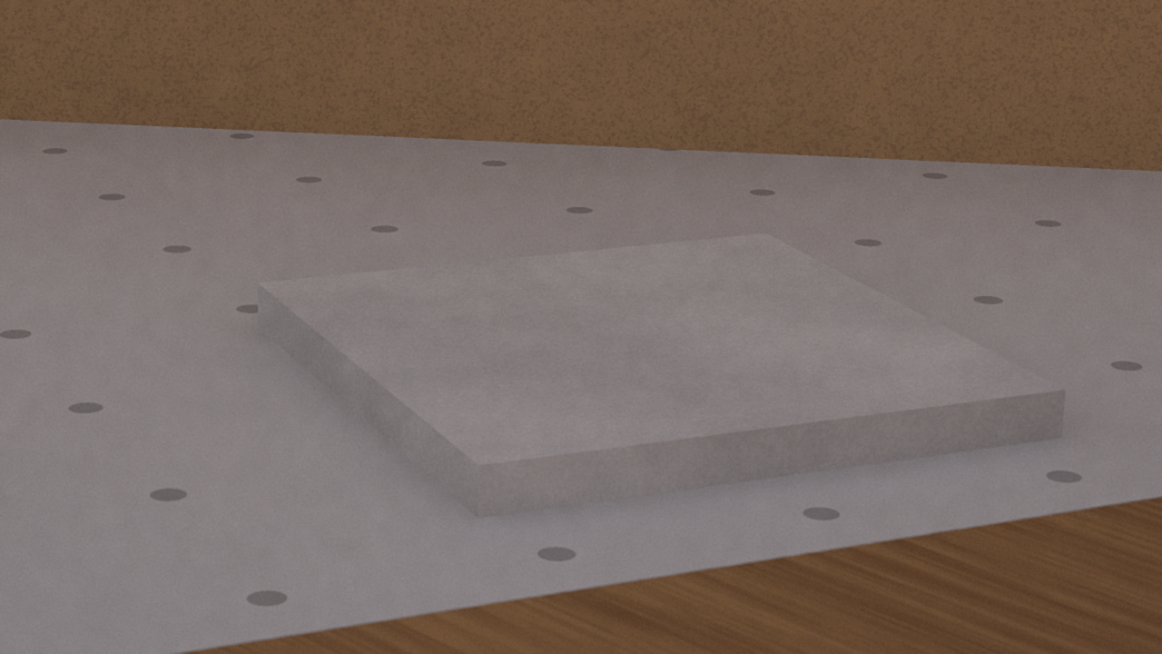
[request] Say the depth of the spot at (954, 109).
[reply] Its depth is about 602 mm.
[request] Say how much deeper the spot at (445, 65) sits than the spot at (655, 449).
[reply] Something like 205 mm.
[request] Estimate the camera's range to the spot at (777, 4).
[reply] That's 599 mm.
